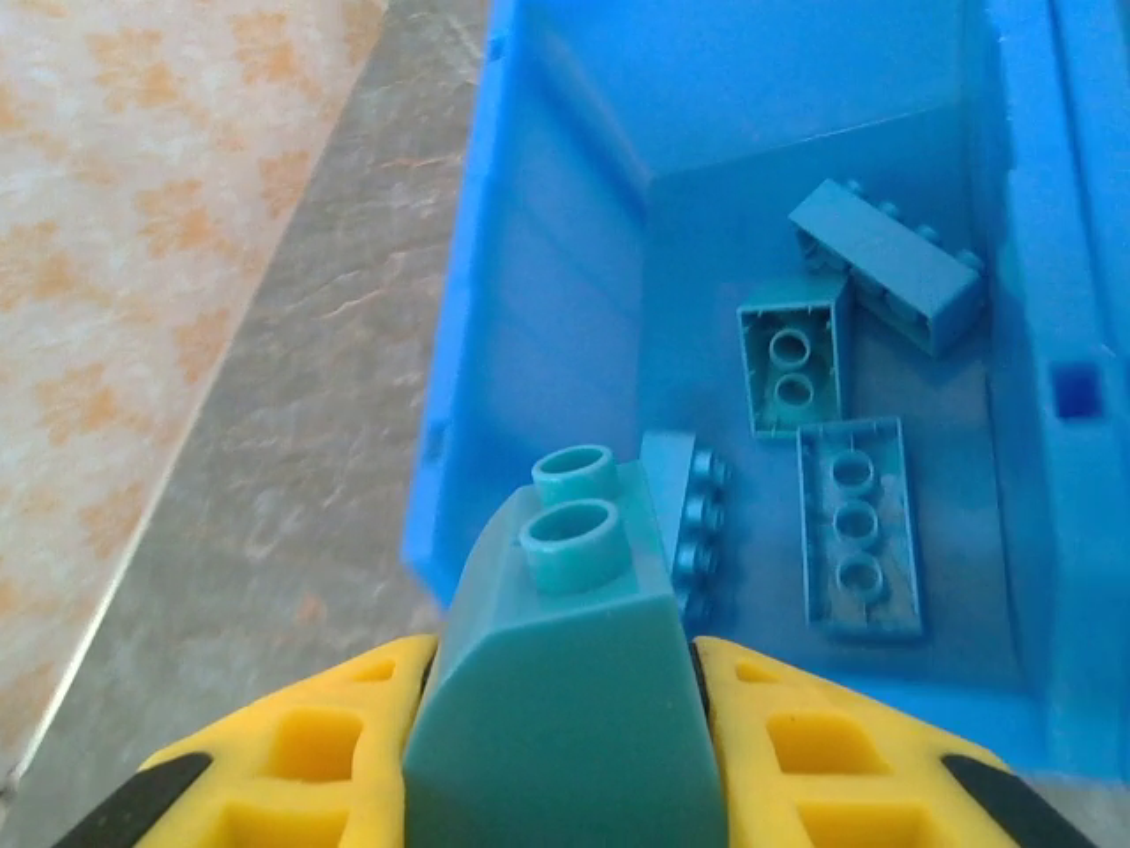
How long is the light blue lego at (860,555), as best you can tell?
(A) 0.044 m (B) 0.065 m
(B) 0.065 m
distance from camera to the blue bin at (654,133)?
(A) 0.133 m (B) 0.288 m
(B) 0.288 m
gripper aperture needed for the light blue lego at (860,555)?
(A) 0.032 m (B) 0.048 m (C) 0.071 m (D) 0.021 m
(A) 0.032 m
depth from camera for the light blue lego at (860,555)
(A) 0.206 m (B) 0.114 m
(A) 0.206 m
how far away is the blue brick at (795,327) from the camera in this shot
(A) 0.227 m (B) 0.361 m
(A) 0.227 m
